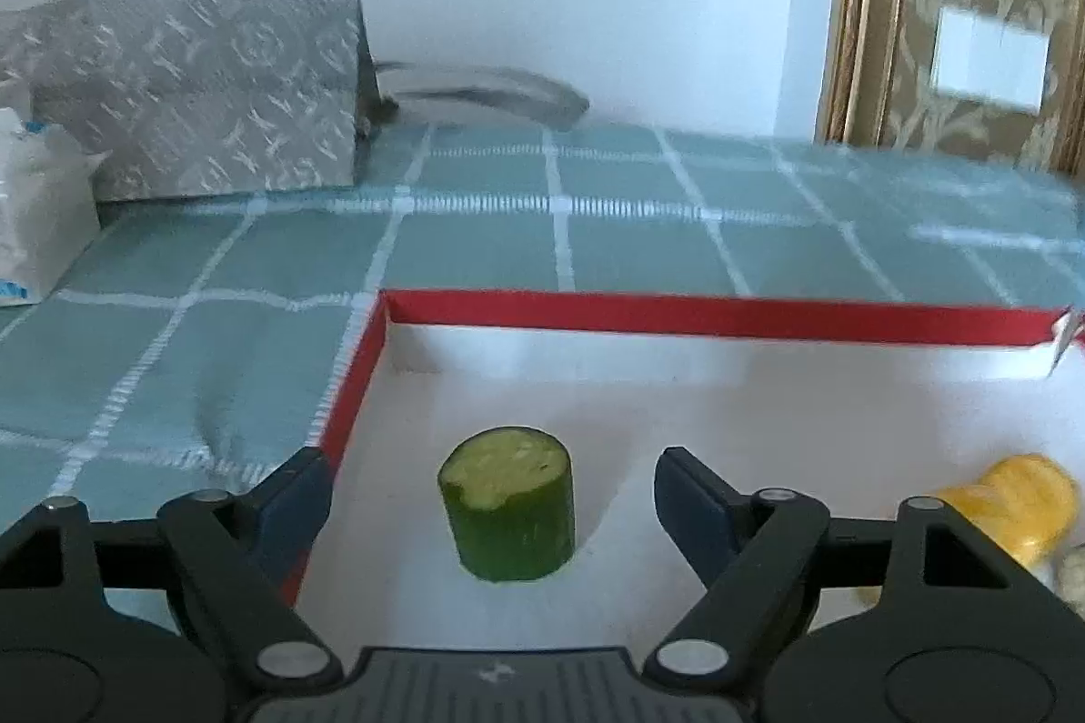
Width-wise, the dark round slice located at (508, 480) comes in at 32 mm.
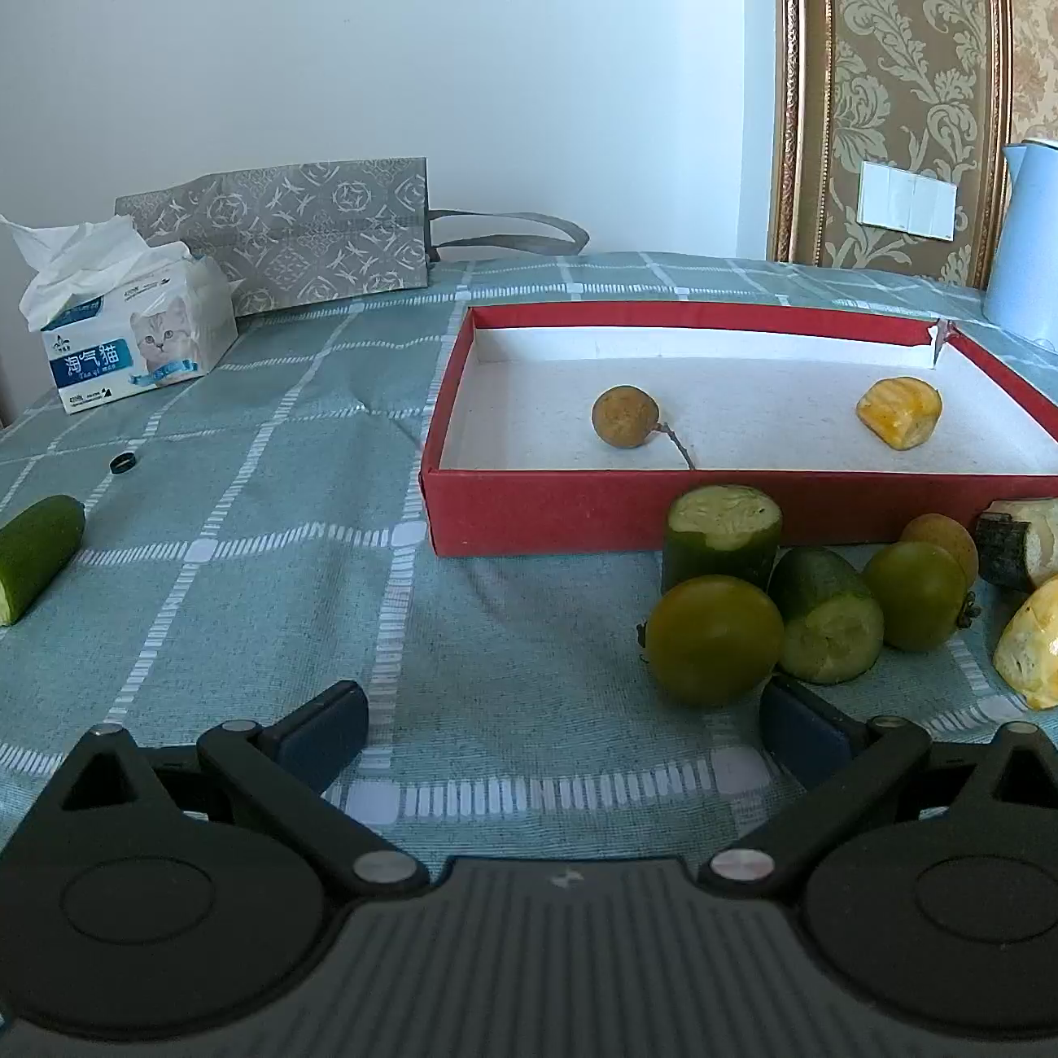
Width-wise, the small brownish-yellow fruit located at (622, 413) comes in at 26 mm.
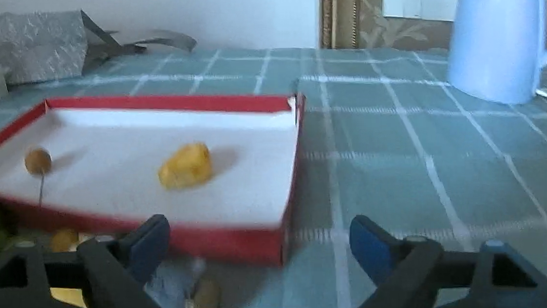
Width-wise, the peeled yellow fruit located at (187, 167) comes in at 44 mm.
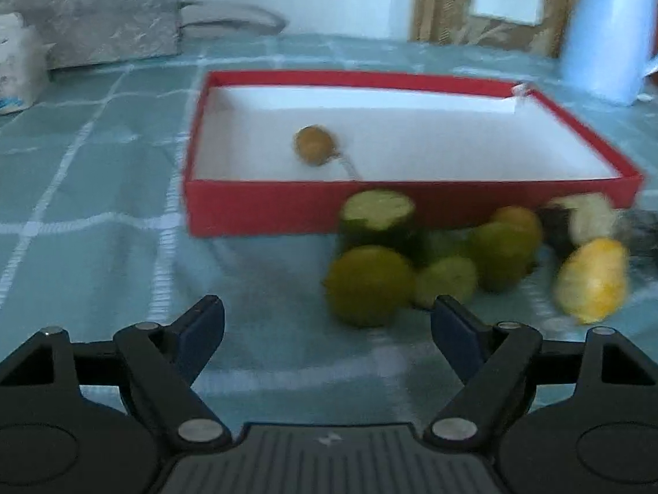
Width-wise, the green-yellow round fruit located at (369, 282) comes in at 37 mm.
